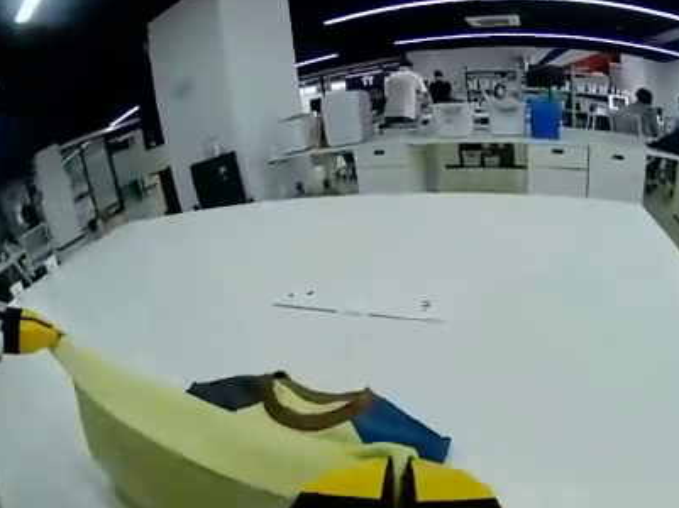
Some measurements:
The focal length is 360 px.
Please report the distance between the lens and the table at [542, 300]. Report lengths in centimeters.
About 44.7 centimeters from the camera.
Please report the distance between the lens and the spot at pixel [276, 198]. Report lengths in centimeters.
About 309.2 centimeters from the camera.
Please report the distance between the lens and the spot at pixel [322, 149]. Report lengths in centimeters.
About 256.6 centimeters from the camera.
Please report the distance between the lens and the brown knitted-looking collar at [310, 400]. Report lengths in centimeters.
About 36.7 centimeters from the camera.
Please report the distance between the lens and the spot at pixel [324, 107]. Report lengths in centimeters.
About 244.4 centimeters from the camera.
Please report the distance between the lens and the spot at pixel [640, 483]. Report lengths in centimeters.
About 16.9 centimeters from the camera.
